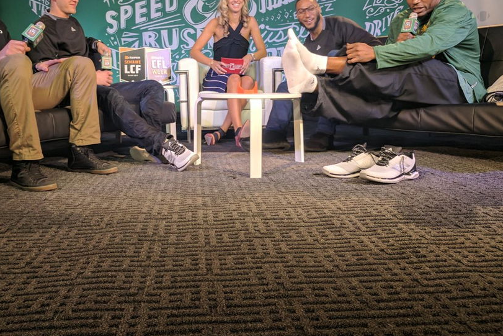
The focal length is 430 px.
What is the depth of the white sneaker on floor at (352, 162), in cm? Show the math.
Edge pixels: (334, 177), (378, 149)
Real size: about 23.1 cm
Size in pixels = sqrt((378 - 334)^2 + (177 - 149)^2) = 52 px
Depth = focal length * real size / size in pixels = 430 * 23.1 / 52 = 191.0 cm
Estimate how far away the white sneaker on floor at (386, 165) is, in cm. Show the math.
Edge pixels: (359, 173), (419, 173)
Real size: about 24.5 cm
Size in pixels = 419 - 359 = 60 px
Depth = focal length * real size / size in pixels = 430 * 24.5 / 60 = 175.6 cm
